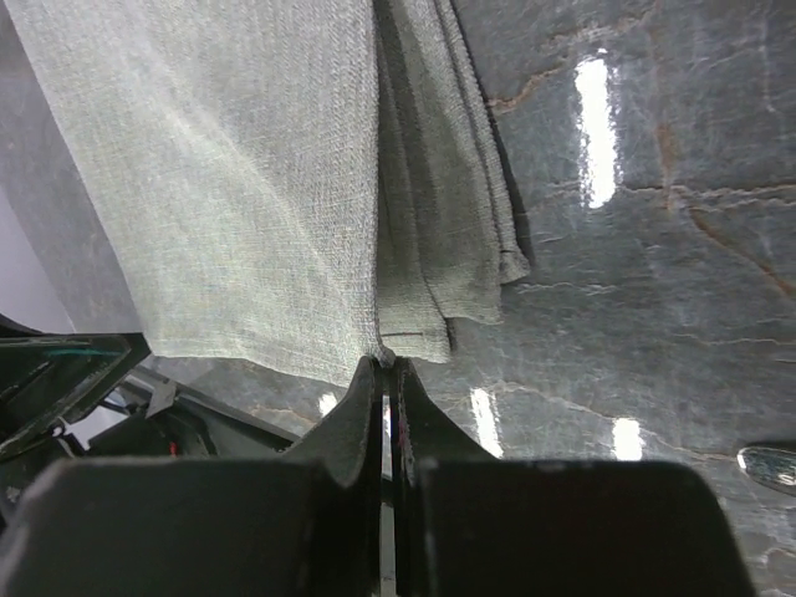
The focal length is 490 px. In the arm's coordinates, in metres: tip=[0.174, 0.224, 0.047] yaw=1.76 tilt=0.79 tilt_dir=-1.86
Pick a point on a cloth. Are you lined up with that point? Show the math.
Cloth: pixel (289, 164)
Going straight down, the gripper lands at: (452, 323)
Error right in the picture: about -0.070 m
Error up in the picture: about 0.045 m
Picture right, in the arm's axes = (cos(yaw), sin(yaw)) = (cos(1.76), sin(1.76)) = (-0.188, 0.982)
Picture up, in the arm's axes = (-sin(yaw), cos(yaw)) = (-0.982, -0.188)
Move = error right * picture right + error up * picture up = -0.070 * (-0.188, 0.982) + 0.045 * (-0.982, -0.188) = (-0.031, -0.077) m
Goal = tip + move = (0.174, 0.224) + (-0.031, -0.077) = (0.143, 0.147) m
Distance to move = sqrt((-0.031)^2 + (-0.077)^2) = 0.083 m
Lined up (within 0.02 m)? 0.083 >= 0.02, so no
